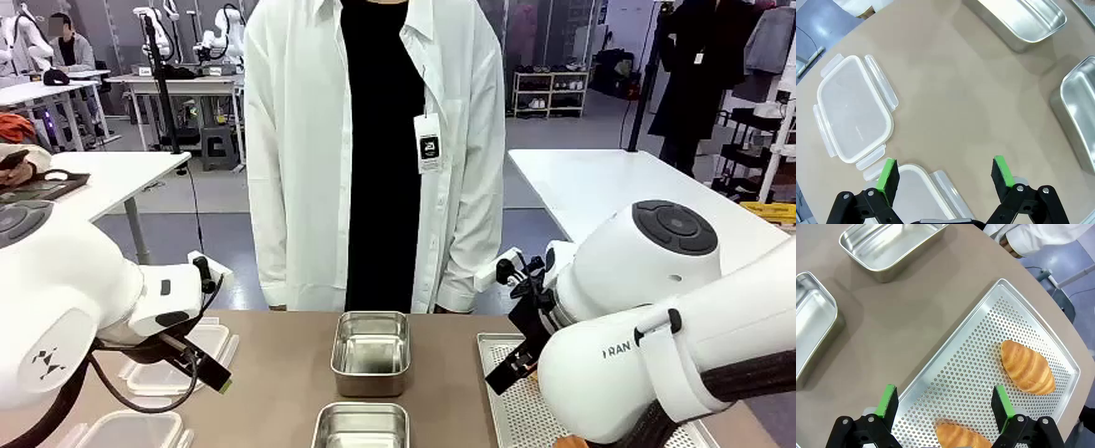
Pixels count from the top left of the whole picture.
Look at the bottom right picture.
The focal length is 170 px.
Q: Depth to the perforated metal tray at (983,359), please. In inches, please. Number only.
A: 11.1
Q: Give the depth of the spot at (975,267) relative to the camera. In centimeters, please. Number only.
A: 30.5
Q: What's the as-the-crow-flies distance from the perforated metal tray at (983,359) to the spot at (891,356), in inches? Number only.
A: 5.9
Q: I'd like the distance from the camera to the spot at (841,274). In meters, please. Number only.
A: 0.248
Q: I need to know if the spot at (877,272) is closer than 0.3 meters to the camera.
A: Yep.
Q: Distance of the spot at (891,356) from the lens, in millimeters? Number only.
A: 250
